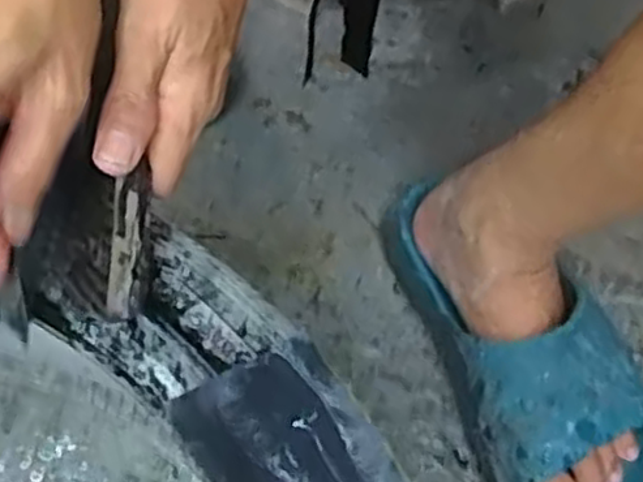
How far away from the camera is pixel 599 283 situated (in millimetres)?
620

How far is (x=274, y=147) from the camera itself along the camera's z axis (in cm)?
66.7

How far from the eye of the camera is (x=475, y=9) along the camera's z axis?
2.335 feet

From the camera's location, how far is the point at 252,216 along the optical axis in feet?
2.105

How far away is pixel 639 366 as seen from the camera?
0.586 metres

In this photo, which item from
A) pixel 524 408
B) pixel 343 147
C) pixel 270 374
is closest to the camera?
pixel 270 374

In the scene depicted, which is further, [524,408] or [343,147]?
[343,147]

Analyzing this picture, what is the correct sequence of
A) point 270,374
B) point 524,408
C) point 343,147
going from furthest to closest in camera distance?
point 343,147 > point 524,408 > point 270,374

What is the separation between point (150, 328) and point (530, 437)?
10.38 inches

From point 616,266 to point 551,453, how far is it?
0.556 ft

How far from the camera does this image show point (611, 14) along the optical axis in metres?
0.726

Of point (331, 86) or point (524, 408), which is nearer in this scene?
point (524, 408)

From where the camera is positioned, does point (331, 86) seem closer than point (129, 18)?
No

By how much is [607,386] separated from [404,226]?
6.51 inches

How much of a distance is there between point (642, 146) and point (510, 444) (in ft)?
0.688

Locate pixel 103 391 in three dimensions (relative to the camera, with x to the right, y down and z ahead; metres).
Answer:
(-0.141, 0.097, 0.551)

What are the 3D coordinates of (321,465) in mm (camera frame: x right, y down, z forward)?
(0, 87, 333)

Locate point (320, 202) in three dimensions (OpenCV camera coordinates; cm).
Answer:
(-0.2, -2.6, 64.4)

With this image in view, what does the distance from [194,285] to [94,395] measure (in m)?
0.219

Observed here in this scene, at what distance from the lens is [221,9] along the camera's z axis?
1.201 ft

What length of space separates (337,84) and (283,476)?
1.345 feet

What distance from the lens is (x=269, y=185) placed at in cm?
65.4

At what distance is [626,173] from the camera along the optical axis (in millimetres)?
413
